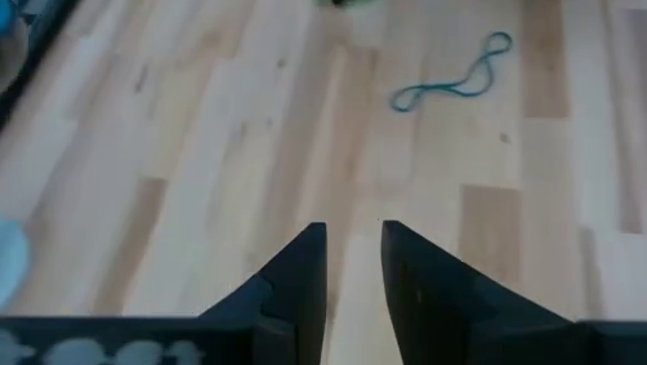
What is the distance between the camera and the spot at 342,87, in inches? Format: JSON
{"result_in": 16.4}
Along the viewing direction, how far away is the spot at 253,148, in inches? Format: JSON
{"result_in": 15.7}
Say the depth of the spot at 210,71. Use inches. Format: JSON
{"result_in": 17.6}
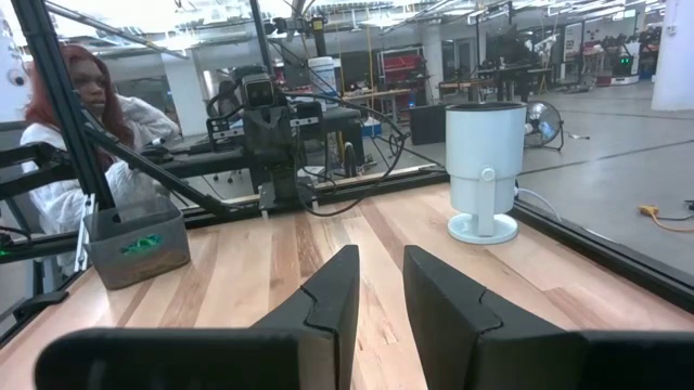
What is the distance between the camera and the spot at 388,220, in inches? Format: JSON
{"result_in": 25.3}
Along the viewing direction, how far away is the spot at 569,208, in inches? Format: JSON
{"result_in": 108.1}
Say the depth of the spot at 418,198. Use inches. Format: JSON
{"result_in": 28.8}
